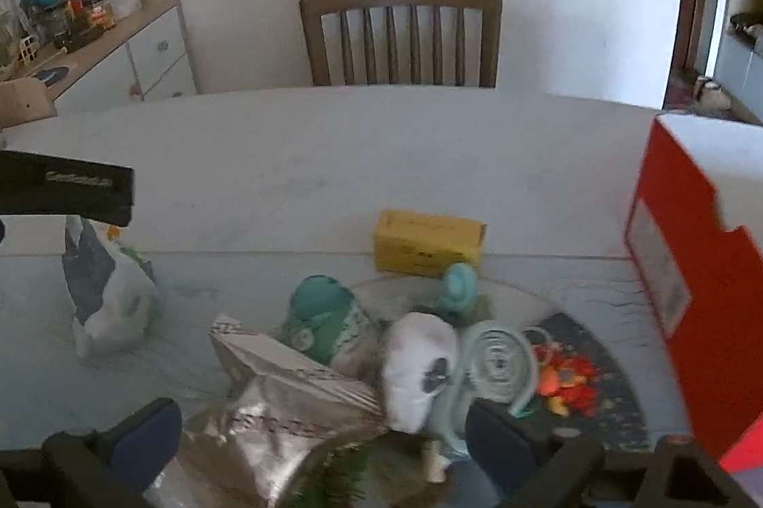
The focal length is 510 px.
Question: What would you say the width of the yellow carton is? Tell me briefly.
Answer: Just about 4 centimetres.

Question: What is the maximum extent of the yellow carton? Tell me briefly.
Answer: 7 centimetres or so.

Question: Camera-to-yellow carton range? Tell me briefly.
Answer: Depth: 33 centimetres.

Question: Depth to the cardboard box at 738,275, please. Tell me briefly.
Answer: The cardboard box at 738,275 sits about 20 centimetres away.

